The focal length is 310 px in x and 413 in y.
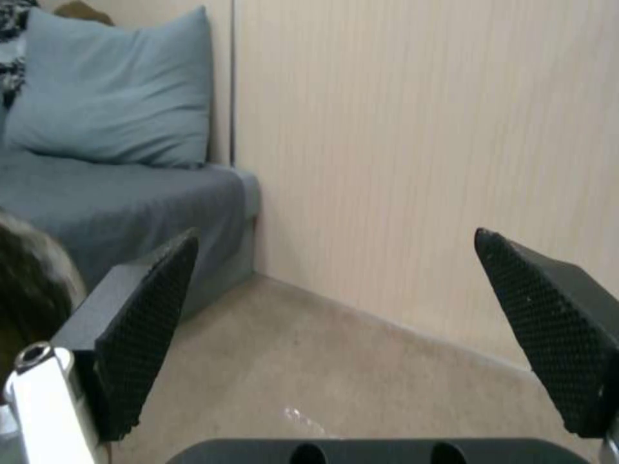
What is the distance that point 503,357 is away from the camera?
2.643 feet

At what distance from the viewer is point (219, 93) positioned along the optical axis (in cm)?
106.5

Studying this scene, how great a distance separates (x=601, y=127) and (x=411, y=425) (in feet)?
1.937

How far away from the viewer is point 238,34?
3.238 ft

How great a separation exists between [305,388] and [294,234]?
43.0 centimetres

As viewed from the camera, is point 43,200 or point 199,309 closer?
point 43,200

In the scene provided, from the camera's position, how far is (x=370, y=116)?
2.761ft

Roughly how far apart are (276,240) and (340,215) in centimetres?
25.3

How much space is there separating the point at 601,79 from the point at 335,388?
0.712 meters

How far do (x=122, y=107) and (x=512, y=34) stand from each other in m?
1.028

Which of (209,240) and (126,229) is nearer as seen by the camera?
(126,229)

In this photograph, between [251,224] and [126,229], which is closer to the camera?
[126,229]

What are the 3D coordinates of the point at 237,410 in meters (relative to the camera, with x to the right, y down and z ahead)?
(-0.145, 0.269, 0.630)

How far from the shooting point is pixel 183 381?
68.7 cm

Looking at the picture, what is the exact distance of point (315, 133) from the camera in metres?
0.929

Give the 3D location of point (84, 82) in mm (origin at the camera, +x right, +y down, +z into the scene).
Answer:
(-696, -349, 962)

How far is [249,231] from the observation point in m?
1.090

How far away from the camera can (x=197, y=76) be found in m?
1.012

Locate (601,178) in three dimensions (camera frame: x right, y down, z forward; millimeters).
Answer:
(601, -85, 638)

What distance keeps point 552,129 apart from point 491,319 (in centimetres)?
36.4

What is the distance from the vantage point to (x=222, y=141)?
1.094 meters
